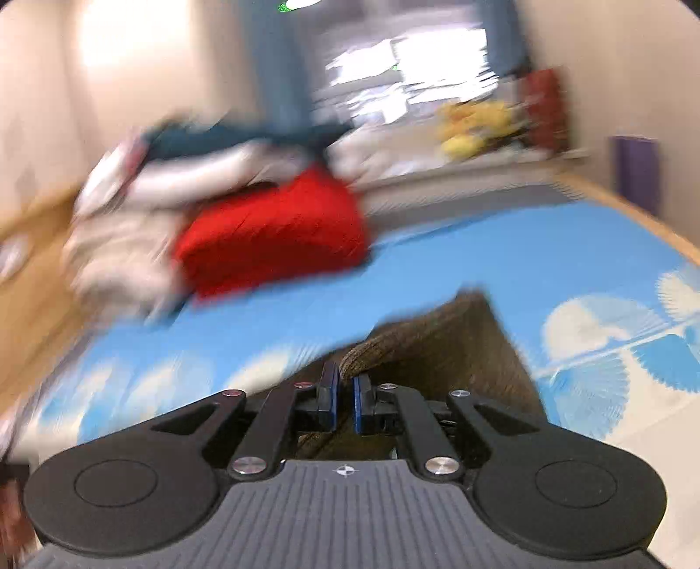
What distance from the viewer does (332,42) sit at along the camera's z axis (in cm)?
166.7

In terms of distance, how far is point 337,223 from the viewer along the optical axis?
32.02 inches

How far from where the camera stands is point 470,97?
1.694m

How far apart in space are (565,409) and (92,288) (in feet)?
4.589

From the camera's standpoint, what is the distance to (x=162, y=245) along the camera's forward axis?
0.915m

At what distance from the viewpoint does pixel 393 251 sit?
3.043 feet

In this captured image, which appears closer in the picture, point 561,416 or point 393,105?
point 561,416

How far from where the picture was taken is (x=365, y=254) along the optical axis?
2.840ft

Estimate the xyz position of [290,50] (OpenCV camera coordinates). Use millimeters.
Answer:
(-315, -1402, 1499)

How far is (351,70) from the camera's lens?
1.757 m

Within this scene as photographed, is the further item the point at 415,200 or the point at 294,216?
the point at 415,200

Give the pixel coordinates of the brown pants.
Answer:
(460, 350)

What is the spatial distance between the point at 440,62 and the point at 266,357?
2.032 metres

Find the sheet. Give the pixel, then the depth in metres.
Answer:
[460,254], 0.804 metres

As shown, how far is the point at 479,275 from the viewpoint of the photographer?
0.694m

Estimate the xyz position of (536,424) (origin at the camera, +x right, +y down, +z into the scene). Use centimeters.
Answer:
(4.8, 3.3, 6.8)

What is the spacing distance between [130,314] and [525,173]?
1.587 m

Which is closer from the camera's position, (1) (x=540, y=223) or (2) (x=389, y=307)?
(2) (x=389, y=307)

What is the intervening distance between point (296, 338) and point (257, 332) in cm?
12.2
